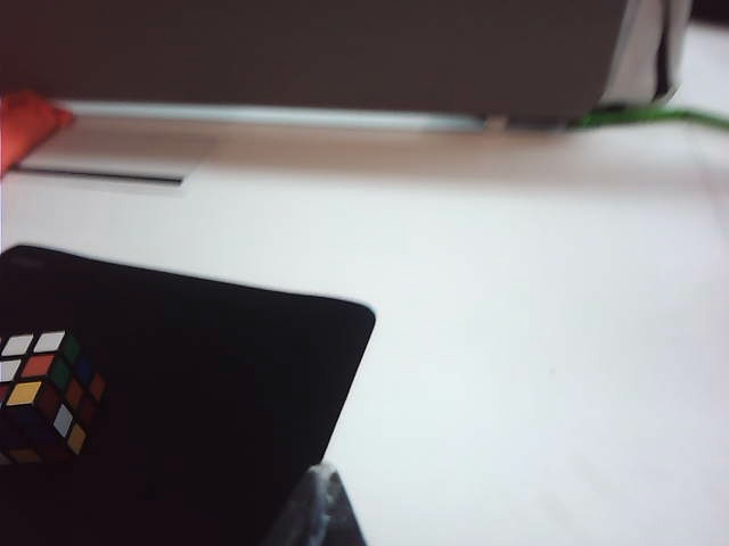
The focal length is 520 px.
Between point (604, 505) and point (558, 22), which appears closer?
point (604, 505)

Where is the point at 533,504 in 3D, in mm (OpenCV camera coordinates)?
(91, 131, 292)

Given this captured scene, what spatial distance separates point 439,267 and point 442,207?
3.30 inches

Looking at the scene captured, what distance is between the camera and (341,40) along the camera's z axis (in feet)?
1.78

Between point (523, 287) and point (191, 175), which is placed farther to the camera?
point (191, 175)

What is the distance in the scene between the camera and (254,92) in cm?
61.0

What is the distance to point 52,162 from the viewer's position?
1.999 ft

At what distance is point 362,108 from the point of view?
594 millimetres

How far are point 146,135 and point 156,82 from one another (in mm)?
65

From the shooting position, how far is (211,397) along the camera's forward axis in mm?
353

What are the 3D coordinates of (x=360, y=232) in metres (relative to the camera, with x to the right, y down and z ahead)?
(-0.010, -0.036, 0.476)

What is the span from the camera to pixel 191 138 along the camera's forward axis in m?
0.63

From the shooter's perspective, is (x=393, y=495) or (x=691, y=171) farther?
(x=691, y=171)

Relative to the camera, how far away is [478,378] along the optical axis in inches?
13.93

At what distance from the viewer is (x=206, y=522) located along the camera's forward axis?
0.29 meters

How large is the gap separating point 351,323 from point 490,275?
12.2 cm

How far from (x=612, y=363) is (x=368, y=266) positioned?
19.9 centimetres
